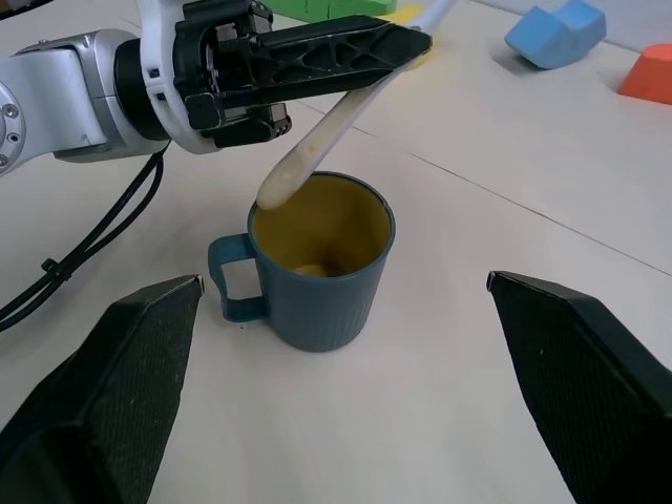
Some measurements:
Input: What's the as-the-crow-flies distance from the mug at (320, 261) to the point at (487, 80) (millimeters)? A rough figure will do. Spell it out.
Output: Three hundred seventy millimetres.
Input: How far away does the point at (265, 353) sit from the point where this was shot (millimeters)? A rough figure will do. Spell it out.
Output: Two hundred sixty-eight millimetres.
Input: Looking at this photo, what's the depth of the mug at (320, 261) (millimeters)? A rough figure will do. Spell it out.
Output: Two hundred eighty-eight millimetres.
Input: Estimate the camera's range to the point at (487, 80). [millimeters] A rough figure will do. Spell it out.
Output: Five hundred eight millimetres.
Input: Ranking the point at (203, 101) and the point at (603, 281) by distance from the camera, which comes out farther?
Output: The point at (603, 281).
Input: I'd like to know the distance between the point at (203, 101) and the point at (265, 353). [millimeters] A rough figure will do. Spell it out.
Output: One hundred sixty-two millimetres.
